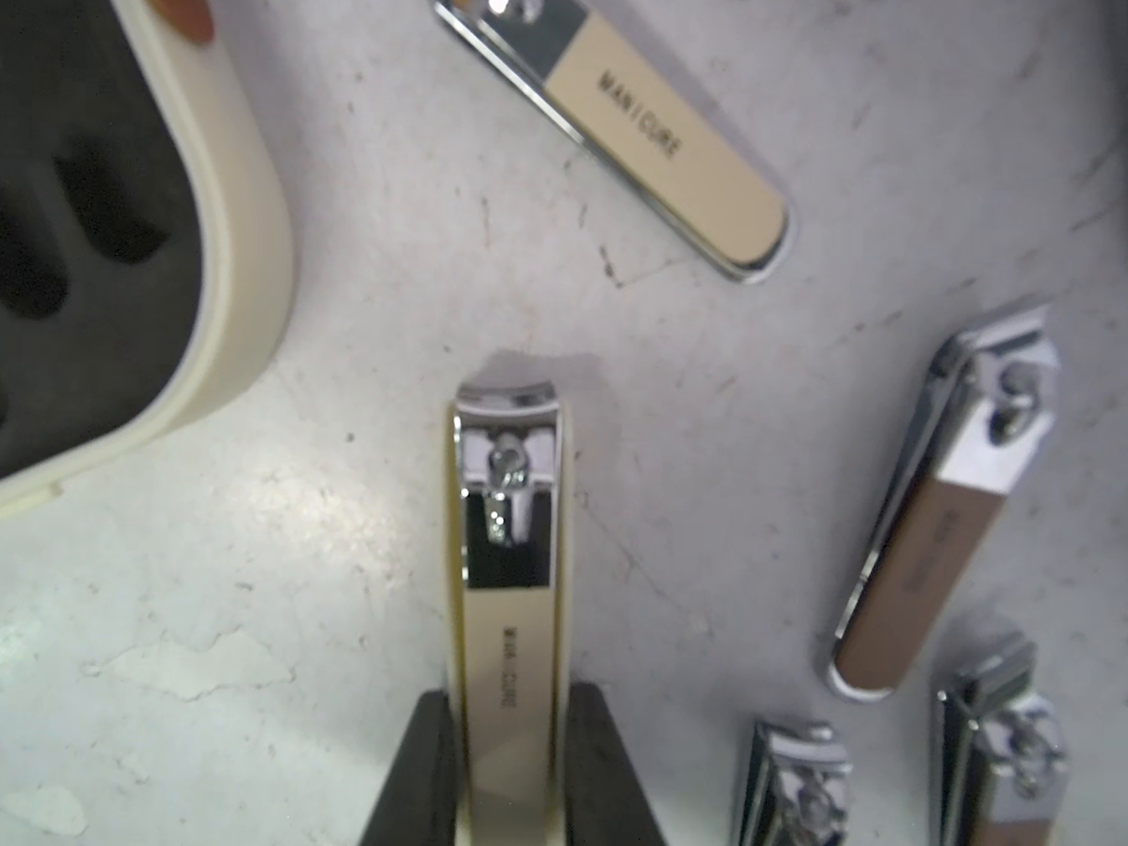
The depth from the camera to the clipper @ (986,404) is 73 mm.
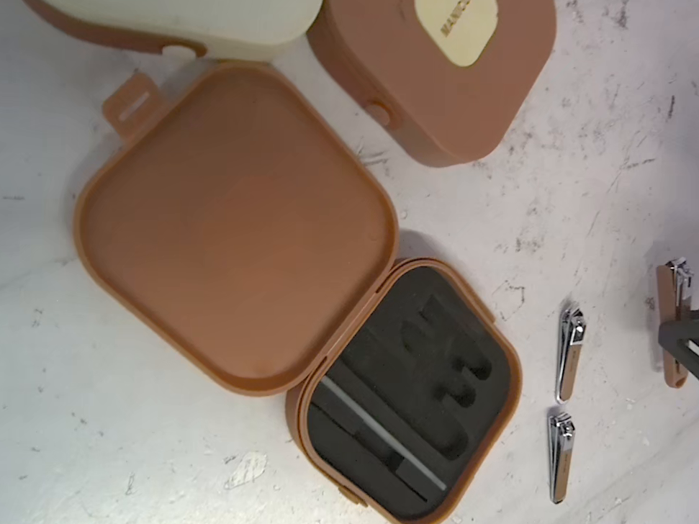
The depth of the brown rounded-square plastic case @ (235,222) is 200 mm.
